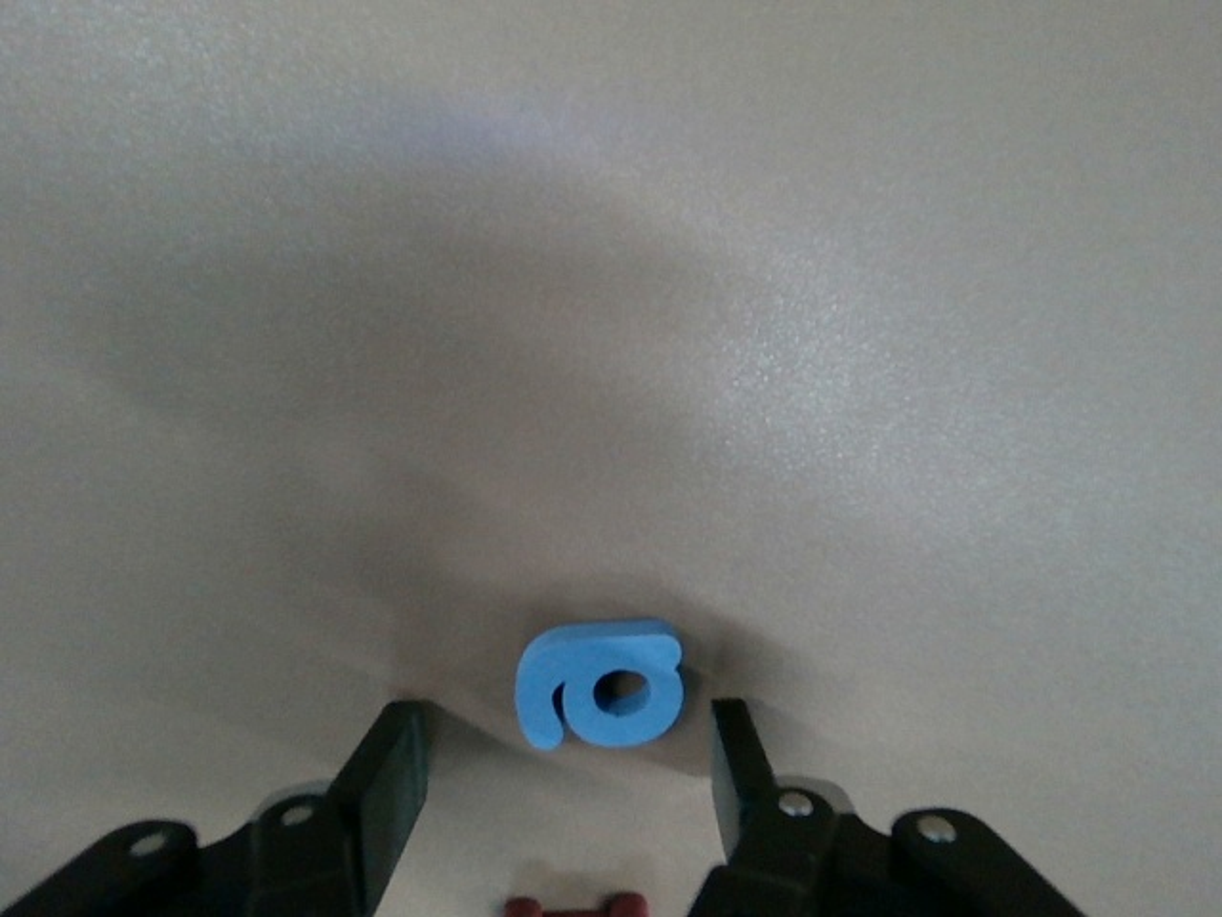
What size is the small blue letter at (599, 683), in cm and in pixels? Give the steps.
True size ≈ 3.2 cm
Opposite edges: (515, 688), (681, 680)
Size in the image = sqrt((681 - 515)^2 + (688 - 680)^2) = 166 px
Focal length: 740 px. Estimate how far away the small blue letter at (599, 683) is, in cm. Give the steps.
Distance = focal length * true size / size in the image = 740 * 3.2 / 166 = 14.3 cm
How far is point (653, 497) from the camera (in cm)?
14.5
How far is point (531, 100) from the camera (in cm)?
13.0
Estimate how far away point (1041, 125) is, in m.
0.133
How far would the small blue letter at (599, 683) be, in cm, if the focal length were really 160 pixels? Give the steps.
Distance = focal length * true size / size in the image = 160 * 3.2 / 166 = 3.1 cm
